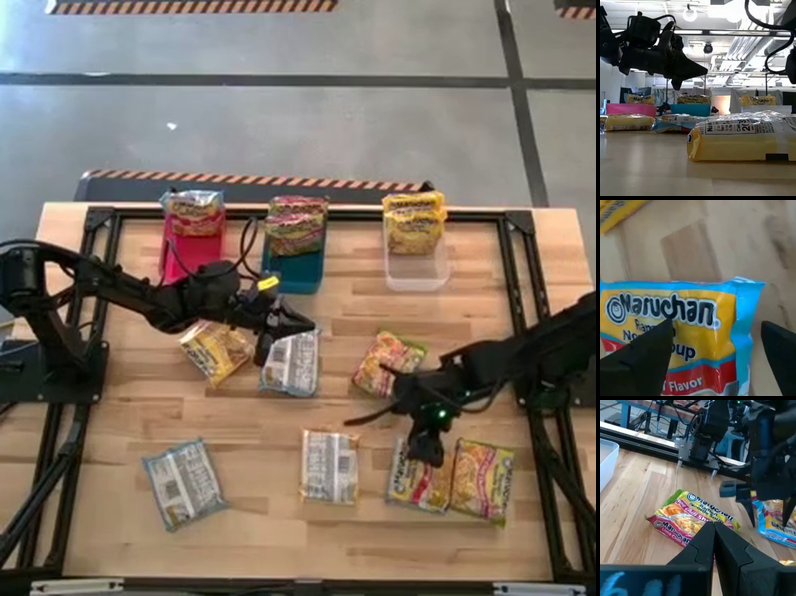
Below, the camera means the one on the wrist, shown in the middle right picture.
camera to the spot at pixel column 685, row 291 distance pls
(a) 4.1 in (b) 7.4 in

(a) 4.1 in

Is the spot at pixel column 640, row 299 at a shallower depth than the spot at pixel column 729, row 298?
(a) No (b) Yes

(a) No

What's the range from the camera to the blue-edged yellow packet located at column 678, row 334?
(a) 7.1 in (b) 4.2 in

(b) 4.2 in

